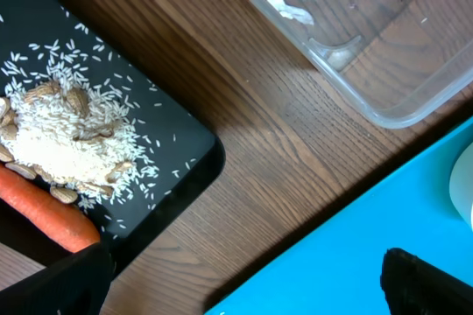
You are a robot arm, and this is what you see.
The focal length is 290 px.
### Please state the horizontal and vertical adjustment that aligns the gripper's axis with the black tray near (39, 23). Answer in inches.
5.8 in to the left; 2.8 in up.

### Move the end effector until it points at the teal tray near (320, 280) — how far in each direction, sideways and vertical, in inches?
3.1 in to the right; 7.2 in down.

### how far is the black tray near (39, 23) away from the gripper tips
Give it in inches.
8.7 in.

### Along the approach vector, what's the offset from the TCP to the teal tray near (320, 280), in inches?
5.8 in.

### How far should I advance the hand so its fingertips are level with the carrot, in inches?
4.8 in.

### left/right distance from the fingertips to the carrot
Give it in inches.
6.3 in to the left.

